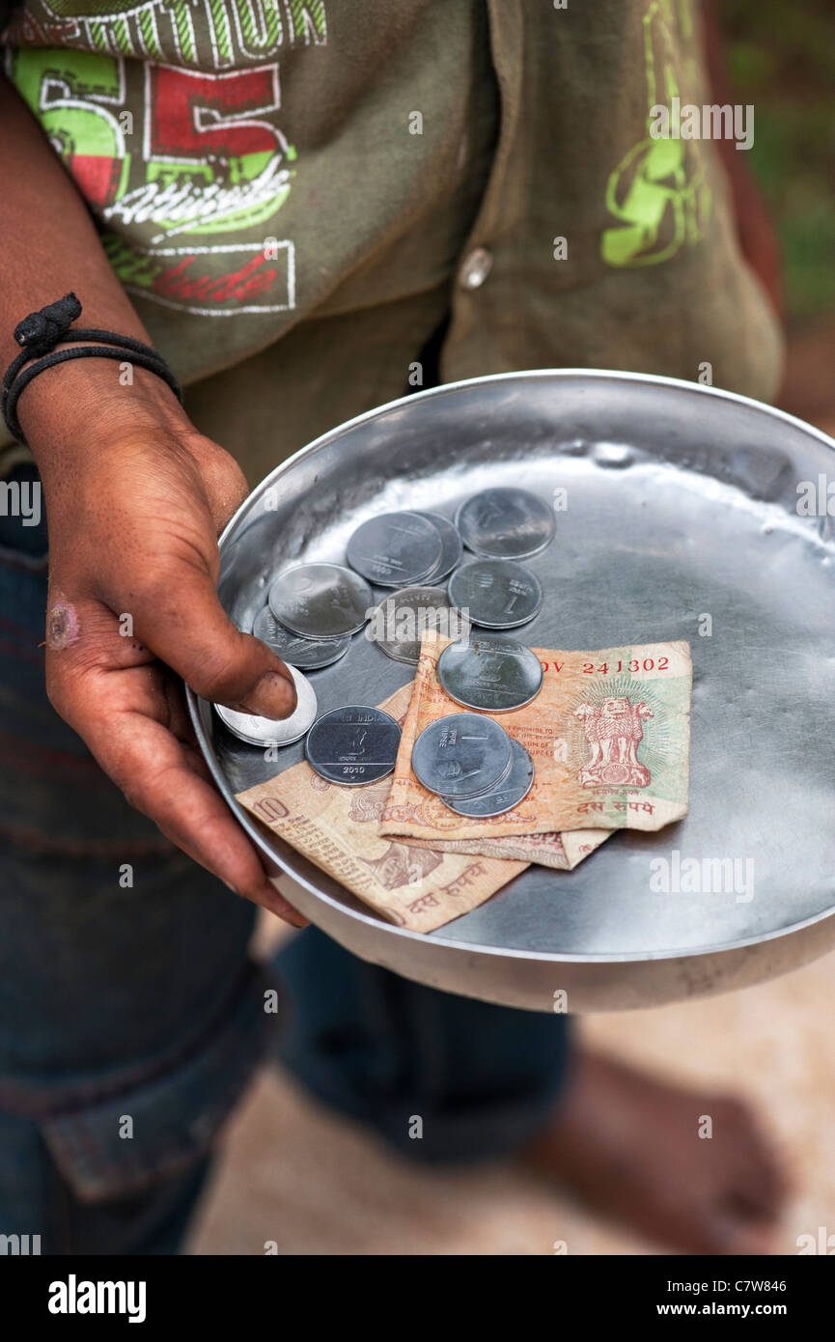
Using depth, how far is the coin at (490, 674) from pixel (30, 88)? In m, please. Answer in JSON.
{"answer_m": 0.195}
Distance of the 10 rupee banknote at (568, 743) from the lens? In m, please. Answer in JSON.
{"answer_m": 0.454}
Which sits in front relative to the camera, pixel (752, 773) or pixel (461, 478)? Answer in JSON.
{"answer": "pixel (752, 773)"}
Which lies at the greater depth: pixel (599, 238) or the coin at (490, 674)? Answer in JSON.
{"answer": "pixel (599, 238)"}
